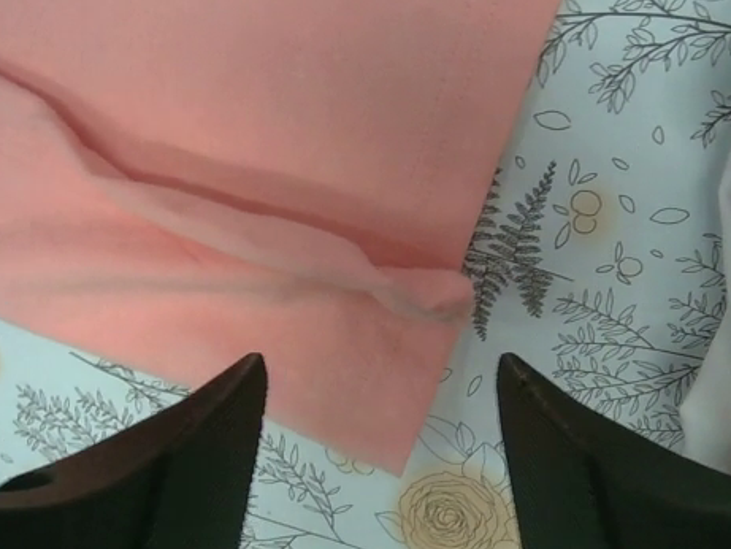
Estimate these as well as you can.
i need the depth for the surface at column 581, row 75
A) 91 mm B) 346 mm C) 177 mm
C
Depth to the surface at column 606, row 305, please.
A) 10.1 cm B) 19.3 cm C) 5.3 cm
B
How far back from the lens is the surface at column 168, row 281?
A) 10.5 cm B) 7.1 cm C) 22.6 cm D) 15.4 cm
C
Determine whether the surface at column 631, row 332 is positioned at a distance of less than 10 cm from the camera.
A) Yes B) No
B
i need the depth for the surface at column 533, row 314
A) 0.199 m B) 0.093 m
A
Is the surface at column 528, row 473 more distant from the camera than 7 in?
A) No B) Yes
A
